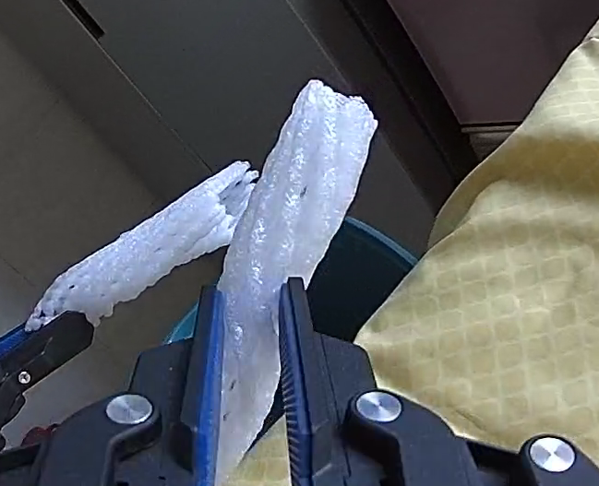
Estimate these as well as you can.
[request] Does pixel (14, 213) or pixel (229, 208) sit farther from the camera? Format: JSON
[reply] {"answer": "pixel (14, 213)"}
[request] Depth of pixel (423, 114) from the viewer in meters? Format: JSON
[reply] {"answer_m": 0.784}
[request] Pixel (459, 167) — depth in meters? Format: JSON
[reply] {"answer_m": 0.842}
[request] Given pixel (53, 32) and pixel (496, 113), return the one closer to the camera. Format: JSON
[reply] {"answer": "pixel (496, 113)"}
